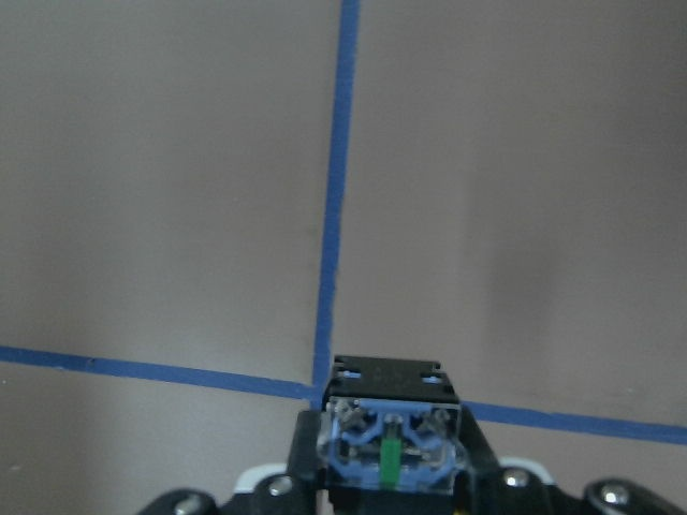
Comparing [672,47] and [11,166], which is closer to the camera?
[672,47]

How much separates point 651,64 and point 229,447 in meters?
0.306

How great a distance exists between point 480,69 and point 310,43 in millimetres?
91

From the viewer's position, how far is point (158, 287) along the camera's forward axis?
287 mm

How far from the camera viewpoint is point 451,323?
0.887 ft

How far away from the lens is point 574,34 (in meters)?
0.252

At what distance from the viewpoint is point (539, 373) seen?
268 millimetres

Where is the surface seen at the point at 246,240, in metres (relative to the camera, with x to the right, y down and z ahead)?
(-0.055, -0.010, 0.279)

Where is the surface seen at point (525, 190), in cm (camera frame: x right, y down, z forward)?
(9.4, -3.6, 26.1)

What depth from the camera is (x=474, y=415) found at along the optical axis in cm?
27.3

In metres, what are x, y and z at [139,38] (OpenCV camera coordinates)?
(-0.115, -0.124, 0.278)

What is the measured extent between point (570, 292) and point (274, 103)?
0.188 meters

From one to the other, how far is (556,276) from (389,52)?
14.8cm

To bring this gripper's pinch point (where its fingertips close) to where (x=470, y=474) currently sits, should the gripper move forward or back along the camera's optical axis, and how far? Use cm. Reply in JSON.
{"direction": "back", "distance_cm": 3.8}

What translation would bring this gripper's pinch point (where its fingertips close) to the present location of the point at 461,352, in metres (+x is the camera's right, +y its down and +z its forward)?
(0.051, -0.007, 0.111)

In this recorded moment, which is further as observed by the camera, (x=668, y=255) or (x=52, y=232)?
(x=52, y=232)

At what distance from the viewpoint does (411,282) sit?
271 millimetres

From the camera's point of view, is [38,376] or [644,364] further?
[38,376]

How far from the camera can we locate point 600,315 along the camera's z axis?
26.2 cm

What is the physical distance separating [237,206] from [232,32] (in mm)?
95

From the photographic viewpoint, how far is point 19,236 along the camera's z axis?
0.295 metres

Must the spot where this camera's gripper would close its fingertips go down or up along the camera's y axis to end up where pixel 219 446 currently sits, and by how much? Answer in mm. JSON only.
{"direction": "down", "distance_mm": 52}

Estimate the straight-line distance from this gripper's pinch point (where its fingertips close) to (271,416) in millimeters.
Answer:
141

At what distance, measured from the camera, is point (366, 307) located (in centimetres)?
27.5

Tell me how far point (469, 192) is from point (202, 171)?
14.7 centimetres
